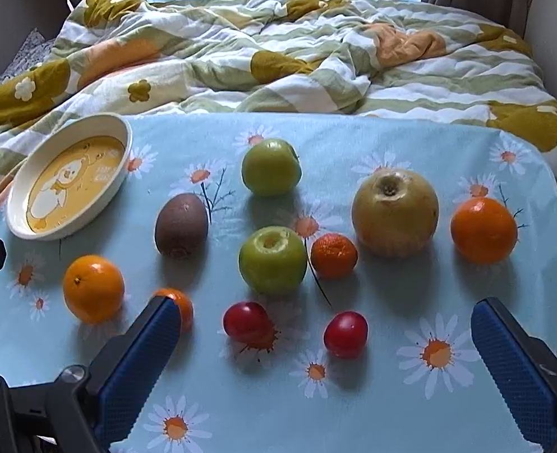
Along the camera's viewing axis, the yellow pear-like fruit seen at (x=395, y=220) is twenty-four centimetres out.
The camera sees the small mandarin seen at (x=333, y=255) at a depth of twenty-six centimetres.
Depth comparison of the blue daisy cloth seen at (x=267, y=426) and point (x=484, y=82): the farther is point (x=484, y=82).
Comparing point (x=109, y=265) and the striped flower quilt seen at (x=279, y=56), the smaller distance from the camera belongs to point (x=109, y=265).
